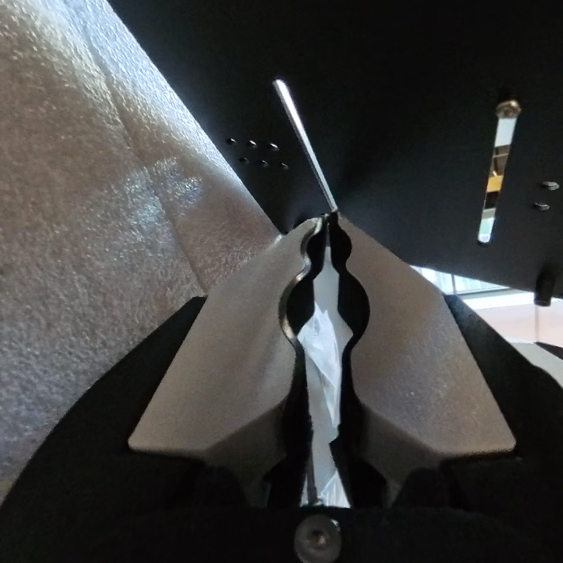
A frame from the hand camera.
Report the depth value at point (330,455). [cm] 21.5 cm
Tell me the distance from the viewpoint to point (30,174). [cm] 8.4 cm
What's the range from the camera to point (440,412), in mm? 68 mm
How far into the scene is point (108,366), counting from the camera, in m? 0.096 m
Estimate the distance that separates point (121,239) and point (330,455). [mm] 164 mm
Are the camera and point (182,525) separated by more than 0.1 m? nope
